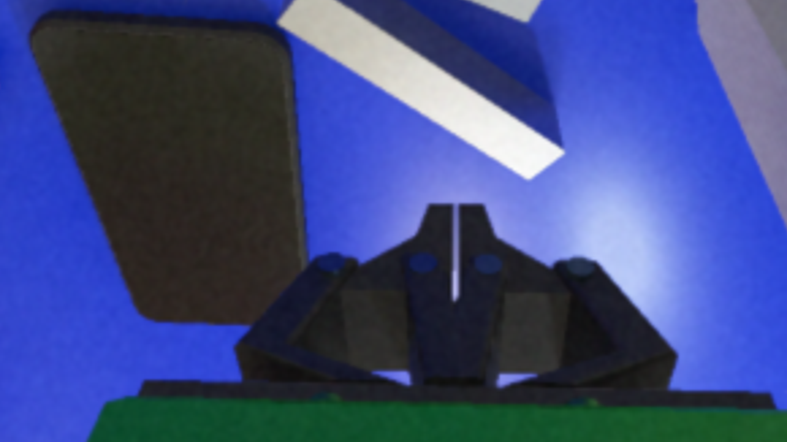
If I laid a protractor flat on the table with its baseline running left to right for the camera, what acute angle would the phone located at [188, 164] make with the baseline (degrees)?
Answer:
roughly 88 degrees
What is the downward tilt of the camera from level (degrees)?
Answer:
roughly 40 degrees
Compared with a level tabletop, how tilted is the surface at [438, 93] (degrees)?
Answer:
roughly 0 degrees
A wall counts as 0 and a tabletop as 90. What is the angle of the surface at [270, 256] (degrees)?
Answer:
roughly 90 degrees
